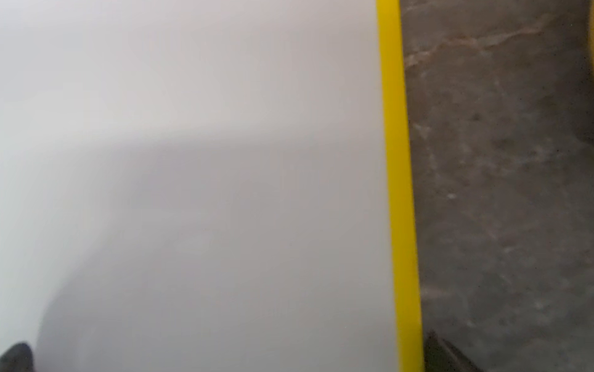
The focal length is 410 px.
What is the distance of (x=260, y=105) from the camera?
0.334 feet

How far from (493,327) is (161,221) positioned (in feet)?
0.266

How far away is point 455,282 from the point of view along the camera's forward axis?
110mm

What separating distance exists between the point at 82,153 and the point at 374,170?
0.072m

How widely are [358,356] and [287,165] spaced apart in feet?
0.144

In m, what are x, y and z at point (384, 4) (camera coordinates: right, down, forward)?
(0.022, -0.044, 0.107)

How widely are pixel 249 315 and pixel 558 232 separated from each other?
0.075 m

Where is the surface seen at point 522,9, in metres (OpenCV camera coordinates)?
(0.055, -0.042, 0.112)

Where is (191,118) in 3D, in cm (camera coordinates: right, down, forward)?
(-2.6, -1.6, 9.9)

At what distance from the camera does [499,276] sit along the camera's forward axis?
0.111 m

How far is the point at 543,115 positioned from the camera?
11.2cm

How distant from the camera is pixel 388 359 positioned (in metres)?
0.105

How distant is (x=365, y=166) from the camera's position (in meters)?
0.105

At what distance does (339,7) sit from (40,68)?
3.02 inches

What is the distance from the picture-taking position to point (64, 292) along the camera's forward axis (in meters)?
0.096

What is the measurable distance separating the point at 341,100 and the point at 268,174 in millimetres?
25

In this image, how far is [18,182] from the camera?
0.092 m

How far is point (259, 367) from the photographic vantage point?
0.103 m
